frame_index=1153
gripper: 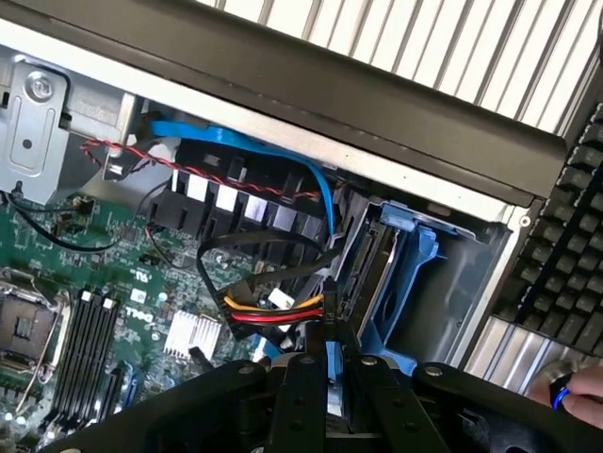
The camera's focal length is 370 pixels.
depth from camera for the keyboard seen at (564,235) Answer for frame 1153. 31.4 cm
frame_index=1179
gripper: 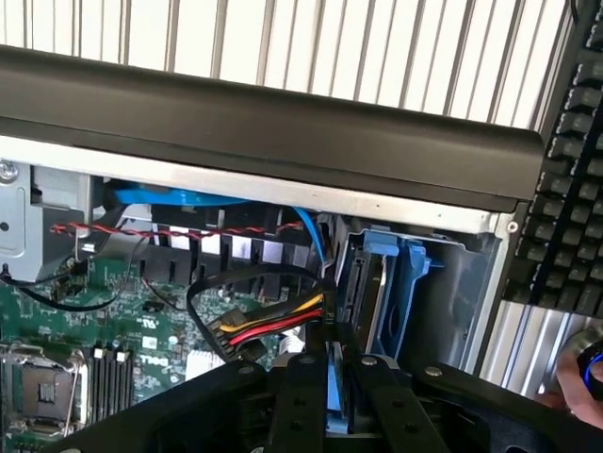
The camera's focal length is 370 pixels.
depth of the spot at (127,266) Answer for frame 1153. 34.2 cm
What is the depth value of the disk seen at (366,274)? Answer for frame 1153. 20.0 cm
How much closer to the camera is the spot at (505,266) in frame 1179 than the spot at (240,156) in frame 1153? 6.4 cm
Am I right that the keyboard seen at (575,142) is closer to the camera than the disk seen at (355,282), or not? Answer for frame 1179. no
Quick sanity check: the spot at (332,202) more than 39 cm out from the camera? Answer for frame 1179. no
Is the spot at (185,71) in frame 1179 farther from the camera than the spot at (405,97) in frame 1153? yes
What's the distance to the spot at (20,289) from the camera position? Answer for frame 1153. 33.7 cm
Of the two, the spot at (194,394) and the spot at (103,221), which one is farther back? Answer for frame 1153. the spot at (103,221)
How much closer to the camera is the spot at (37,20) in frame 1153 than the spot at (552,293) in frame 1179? 14.9 cm
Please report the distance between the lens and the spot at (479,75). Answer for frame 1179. 31.4 cm
